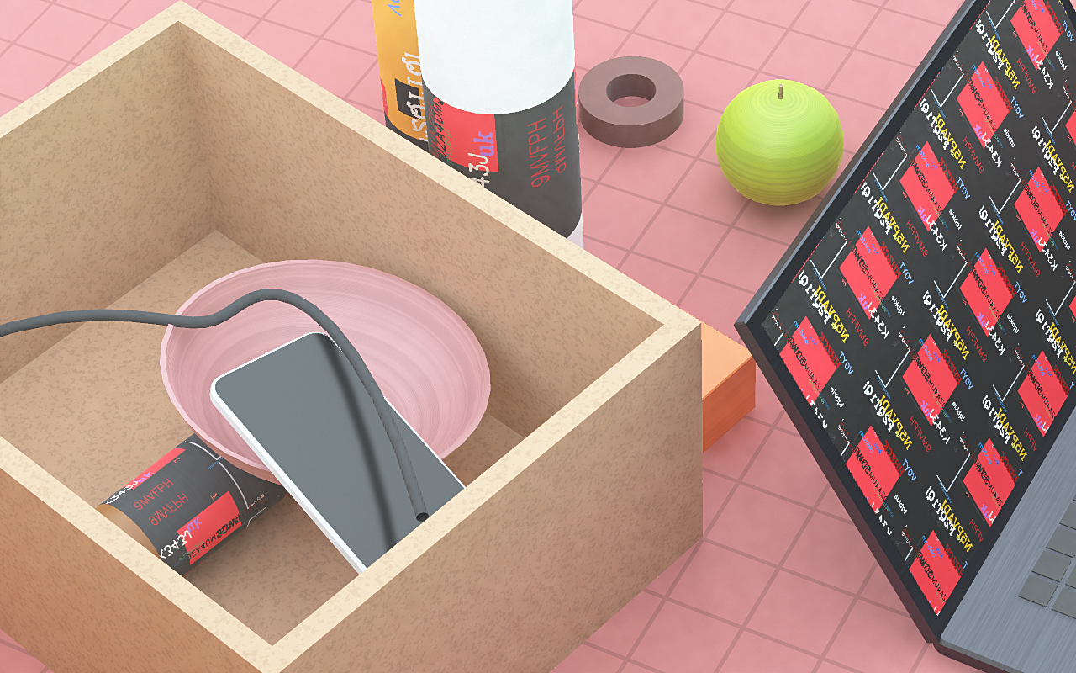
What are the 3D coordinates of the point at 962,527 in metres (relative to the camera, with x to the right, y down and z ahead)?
(0.227, 0.102, 1.496)

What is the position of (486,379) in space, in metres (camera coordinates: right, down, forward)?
(-0.028, 0.024, 1.519)

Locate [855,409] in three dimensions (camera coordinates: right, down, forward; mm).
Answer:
(163, 37, 1438)

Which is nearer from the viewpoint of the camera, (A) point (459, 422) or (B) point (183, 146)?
(A) point (459, 422)

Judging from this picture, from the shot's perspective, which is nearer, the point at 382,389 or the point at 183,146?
the point at 382,389

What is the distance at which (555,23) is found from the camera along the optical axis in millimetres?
1538

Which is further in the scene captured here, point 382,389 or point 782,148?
point 782,148

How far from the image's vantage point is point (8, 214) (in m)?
1.581

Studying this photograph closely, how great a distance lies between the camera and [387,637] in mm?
1339

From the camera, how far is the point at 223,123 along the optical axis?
1642 mm

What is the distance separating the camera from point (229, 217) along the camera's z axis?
1.706 m

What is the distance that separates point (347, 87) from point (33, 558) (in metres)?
0.505

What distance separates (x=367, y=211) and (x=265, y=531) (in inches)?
7.42

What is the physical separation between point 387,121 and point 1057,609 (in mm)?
531

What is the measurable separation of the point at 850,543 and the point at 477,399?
220 millimetres

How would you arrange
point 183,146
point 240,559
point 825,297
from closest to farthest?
point 825,297 < point 240,559 < point 183,146

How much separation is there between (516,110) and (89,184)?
257 mm

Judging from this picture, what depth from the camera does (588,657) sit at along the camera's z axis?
149.1 cm

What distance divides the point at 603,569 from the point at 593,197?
1.105 feet

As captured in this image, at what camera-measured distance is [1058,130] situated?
1593 mm

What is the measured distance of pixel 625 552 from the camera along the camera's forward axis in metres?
1.483

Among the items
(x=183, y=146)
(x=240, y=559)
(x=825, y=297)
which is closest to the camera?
(x=825, y=297)

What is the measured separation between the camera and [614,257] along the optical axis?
1700 millimetres
